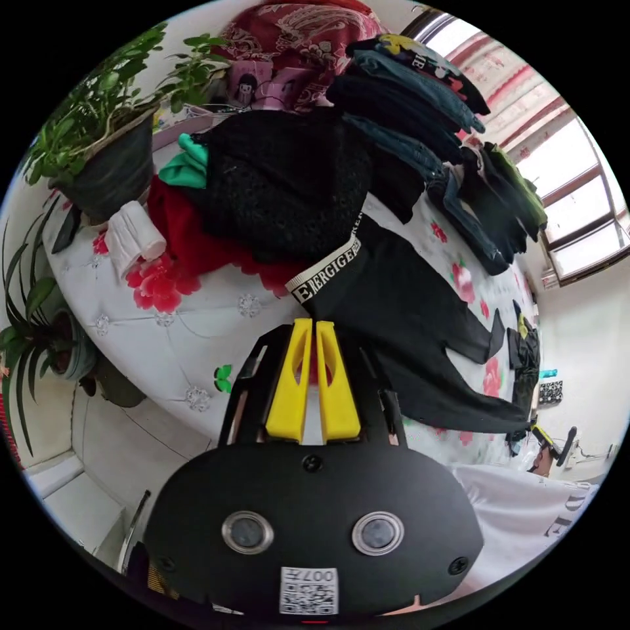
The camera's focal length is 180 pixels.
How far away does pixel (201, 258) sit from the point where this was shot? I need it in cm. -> roughly 23.8 cm
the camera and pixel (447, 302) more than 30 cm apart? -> yes
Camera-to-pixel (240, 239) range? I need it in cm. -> roughly 20.9 cm
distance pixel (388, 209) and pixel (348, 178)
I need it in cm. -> roughly 23.4 cm
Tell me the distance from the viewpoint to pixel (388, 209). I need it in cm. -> roughly 44.3 cm
